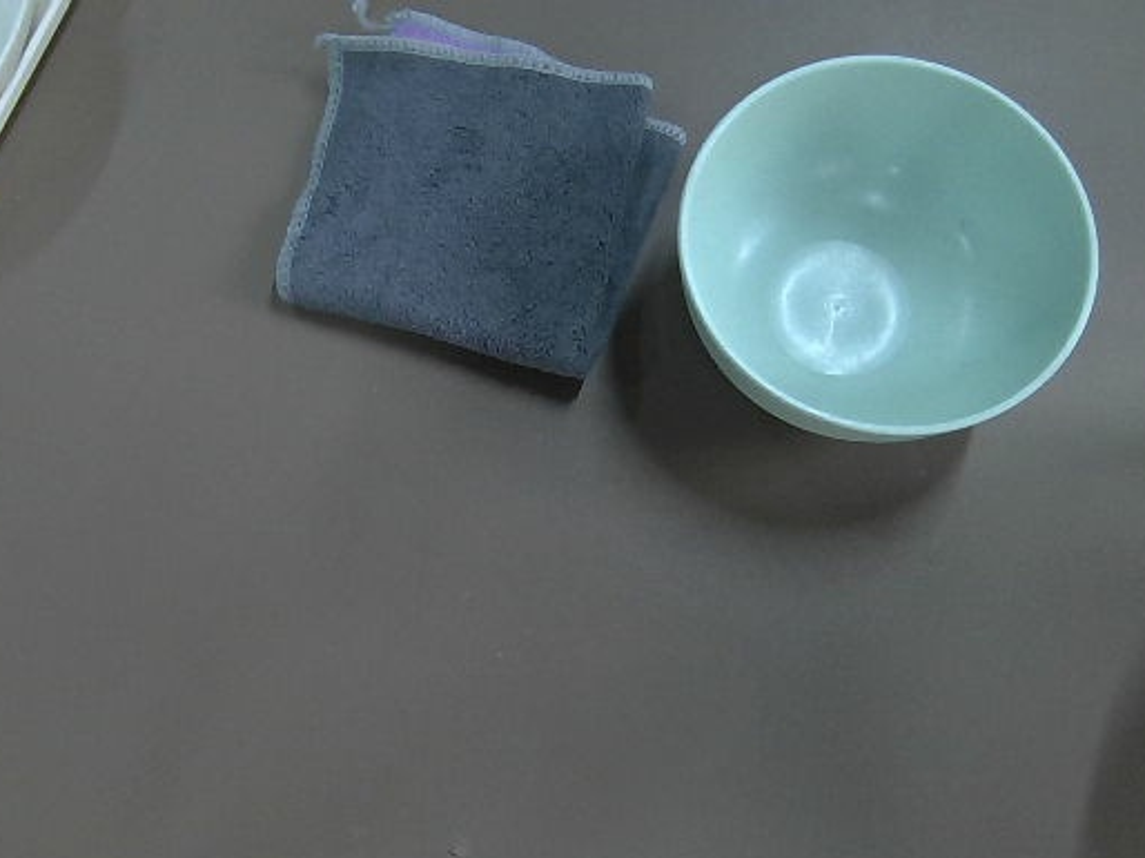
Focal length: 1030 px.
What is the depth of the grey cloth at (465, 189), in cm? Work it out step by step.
Real size ≈ 13.1 cm
Opposite edges: (316, 142), (641, 246)
Apparent size = √((641 - 316)² + (246 - 142)²) = 341 px
Depth = focal length · real size / apparent size = 1030 · 13.1 / 341 = 39.6 cm
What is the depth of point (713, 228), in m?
0.352
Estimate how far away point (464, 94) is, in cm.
39.7
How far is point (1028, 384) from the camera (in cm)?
31.9
